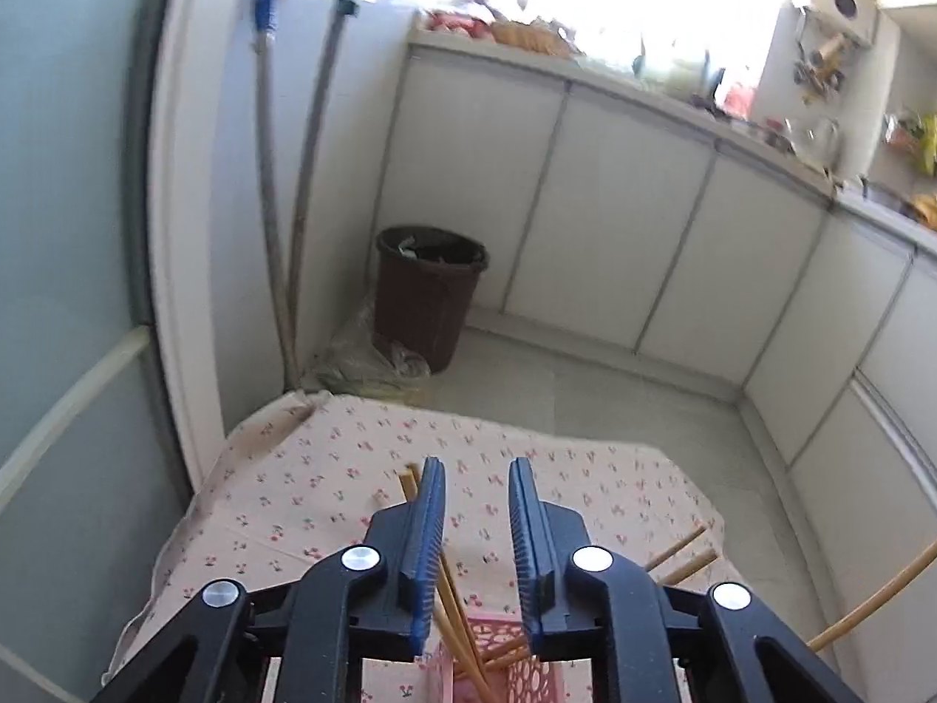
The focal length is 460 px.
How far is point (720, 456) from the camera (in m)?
1.103
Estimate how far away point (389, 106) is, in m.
0.966
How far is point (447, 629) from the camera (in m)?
0.237
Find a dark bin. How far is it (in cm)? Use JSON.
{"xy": [428, 273], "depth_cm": 92.5}
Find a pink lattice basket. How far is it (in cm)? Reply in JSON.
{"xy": [530, 687], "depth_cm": 25.7}
